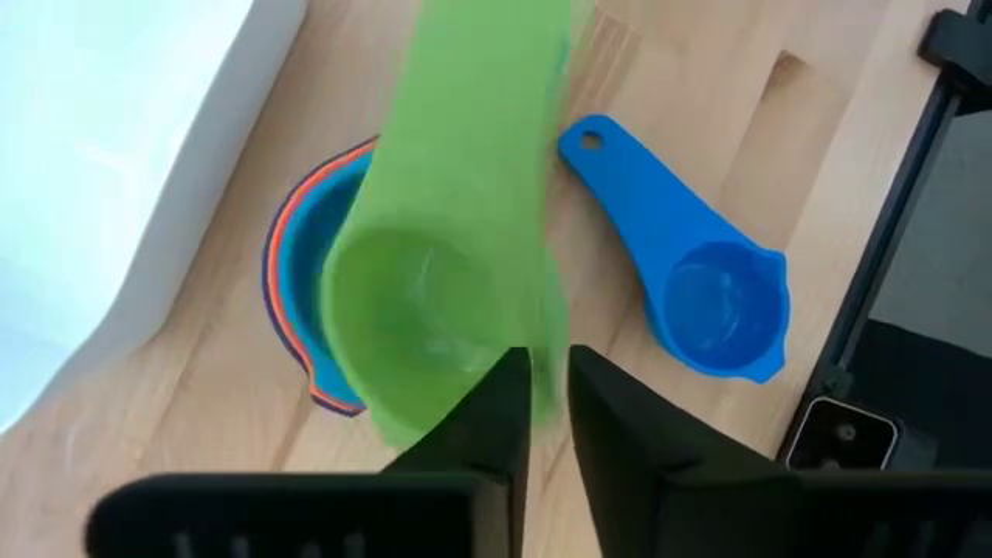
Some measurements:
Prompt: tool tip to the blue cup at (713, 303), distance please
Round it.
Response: approximately 6 in

